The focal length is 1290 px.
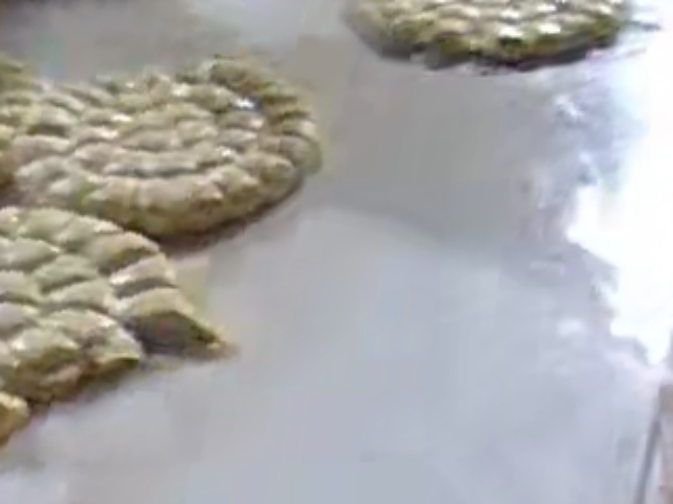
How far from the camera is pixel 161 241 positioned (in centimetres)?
98.8

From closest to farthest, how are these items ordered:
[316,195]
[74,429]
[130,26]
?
[74,429], [316,195], [130,26]

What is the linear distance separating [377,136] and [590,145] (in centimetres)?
25.0

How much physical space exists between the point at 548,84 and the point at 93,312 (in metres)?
0.568

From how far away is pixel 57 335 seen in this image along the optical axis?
0.889m

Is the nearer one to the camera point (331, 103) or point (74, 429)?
point (74, 429)

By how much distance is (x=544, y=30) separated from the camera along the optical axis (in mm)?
1311

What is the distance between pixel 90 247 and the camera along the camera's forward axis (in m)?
0.965

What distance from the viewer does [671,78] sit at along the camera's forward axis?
1.386m

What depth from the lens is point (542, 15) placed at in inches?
52.46

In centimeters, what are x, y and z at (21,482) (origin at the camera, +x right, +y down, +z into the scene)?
(-19.5, 14.3, 80.1)

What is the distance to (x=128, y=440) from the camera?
0.852 m

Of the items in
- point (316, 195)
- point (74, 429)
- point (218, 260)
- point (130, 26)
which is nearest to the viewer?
point (74, 429)

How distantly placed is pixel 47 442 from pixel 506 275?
36.8cm

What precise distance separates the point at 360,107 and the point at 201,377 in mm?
367

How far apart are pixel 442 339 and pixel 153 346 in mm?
215

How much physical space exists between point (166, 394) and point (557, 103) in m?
0.579

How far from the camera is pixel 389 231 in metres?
1.097

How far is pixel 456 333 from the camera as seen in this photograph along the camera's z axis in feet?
3.153

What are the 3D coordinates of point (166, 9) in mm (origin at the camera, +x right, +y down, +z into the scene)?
(-187, -266, 1428)

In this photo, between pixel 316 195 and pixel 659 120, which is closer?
pixel 316 195

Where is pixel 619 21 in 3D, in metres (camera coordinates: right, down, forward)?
(0.299, -0.243, 1.356)

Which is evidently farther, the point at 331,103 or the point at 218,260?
the point at 331,103
